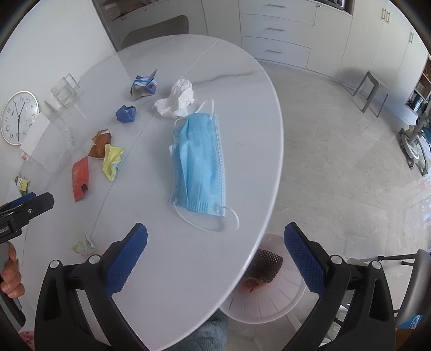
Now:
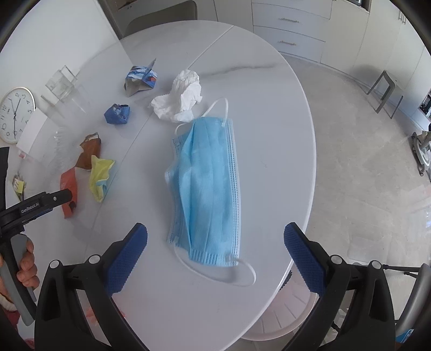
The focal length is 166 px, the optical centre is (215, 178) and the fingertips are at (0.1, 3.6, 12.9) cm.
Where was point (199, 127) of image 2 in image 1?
[192, 119]
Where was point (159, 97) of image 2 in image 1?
[160, 100]
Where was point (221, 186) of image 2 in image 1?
[208, 156]
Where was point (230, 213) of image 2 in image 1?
[216, 175]
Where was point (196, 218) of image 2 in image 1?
[191, 176]
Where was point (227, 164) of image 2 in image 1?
[213, 144]
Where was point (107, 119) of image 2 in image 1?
[117, 117]
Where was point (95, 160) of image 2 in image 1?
[109, 147]
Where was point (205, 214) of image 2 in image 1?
[198, 173]
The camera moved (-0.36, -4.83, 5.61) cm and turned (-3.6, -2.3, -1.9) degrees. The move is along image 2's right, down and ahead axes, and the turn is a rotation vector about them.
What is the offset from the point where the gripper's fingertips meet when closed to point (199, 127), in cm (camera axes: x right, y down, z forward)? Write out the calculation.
In image 1: (192, 119)
Lens distortion: too large to triangulate
Depth: about 17.6 cm
Right of the camera: about -1.8 cm
Down from the camera: about -5.6 cm
Offset = (right, down, depth) - fingertips = (-1.8, -5.6, 17.6) - (0.1, 3.6, 12.9) = (-1.9, -9.2, 4.7) cm
Between the fingers? no
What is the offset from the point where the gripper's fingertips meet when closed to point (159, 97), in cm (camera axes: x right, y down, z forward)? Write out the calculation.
In image 1: (160, 100)
Lens distortion: too large to triangulate
Depth: about 22.5 cm
Right of the camera: about -8.7 cm
Down from the camera: about -12.5 cm
Offset = (right, down, depth) - fingertips = (-8.7, -12.5, 22.5) - (0.1, 3.6, 12.9) = (-8.8, -16.1, 9.6) cm
Between the fingers? no
